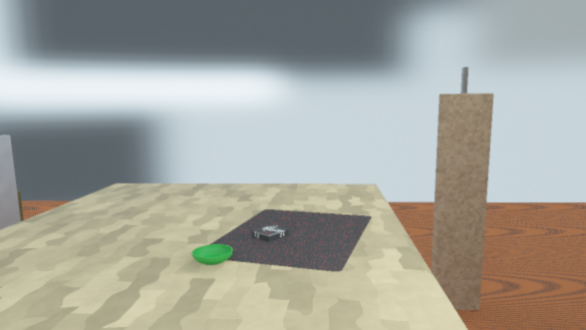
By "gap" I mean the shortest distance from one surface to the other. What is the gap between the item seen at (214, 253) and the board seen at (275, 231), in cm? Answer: Around 12.7 centimeters.
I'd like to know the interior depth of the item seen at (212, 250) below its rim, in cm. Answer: Around 2.0 centimeters.
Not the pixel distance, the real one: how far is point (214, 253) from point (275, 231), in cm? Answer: Around 18.1 centimeters.
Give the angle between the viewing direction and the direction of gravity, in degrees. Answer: Around 82 deg.
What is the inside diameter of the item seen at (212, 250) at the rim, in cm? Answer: Around 8.4 centimeters.
